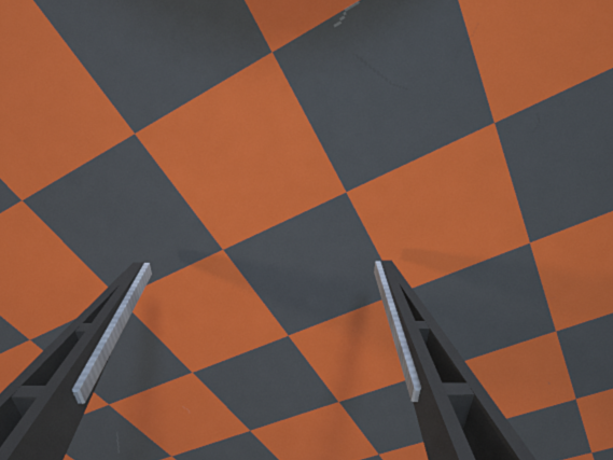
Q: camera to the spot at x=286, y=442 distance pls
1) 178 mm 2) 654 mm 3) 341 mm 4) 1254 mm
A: 1) 178 mm
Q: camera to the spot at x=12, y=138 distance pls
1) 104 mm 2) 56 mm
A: 1) 104 mm
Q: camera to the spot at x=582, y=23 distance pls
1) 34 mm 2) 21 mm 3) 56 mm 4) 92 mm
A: 4) 92 mm
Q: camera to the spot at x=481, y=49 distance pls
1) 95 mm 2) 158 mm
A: 1) 95 mm
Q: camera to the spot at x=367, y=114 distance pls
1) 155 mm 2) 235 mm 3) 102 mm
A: 3) 102 mm
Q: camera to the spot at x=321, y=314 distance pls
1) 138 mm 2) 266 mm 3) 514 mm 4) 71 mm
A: 1) 138 mm
